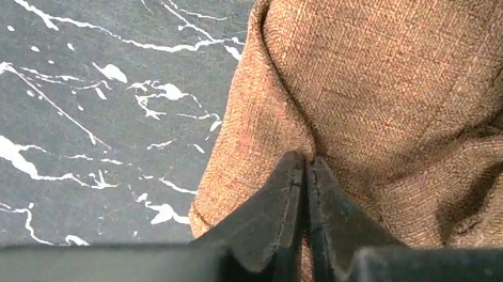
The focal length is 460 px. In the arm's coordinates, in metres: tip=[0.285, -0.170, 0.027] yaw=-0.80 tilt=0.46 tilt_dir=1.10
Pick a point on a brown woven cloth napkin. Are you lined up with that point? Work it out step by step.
Brown woven cloth napkin: pixel (384, 78)
Where the gripper would land: (311, 140)
Error right in the image ≈ 0.024 m
Error up in the image ≈ 0.030 m
Image right, in the arm's axes = (cos(yaw), sin(yaw)) = (cos(-0.80), sin(-0.80)) = (0.697, -0.717)
Image up, in the arm's axes = (-sin(yaw), cos(yaw)) = (0.717, 0.697)
Move = error right * image right + error up * image up = 0.024 * (0.697, -0.717) + 0.030 * (0.717, 0.697) = (0.038, 0.004) m
Goal = tip + move = (0.285, -0.170) + (0.038, 0.004) = (0.323, -0.166) m
Length of the move = sqrt(0.038^2 + 0.004^2) = 0.038 m
Lined up (within 0.02 m)? 0.038 >= 0.02, so no
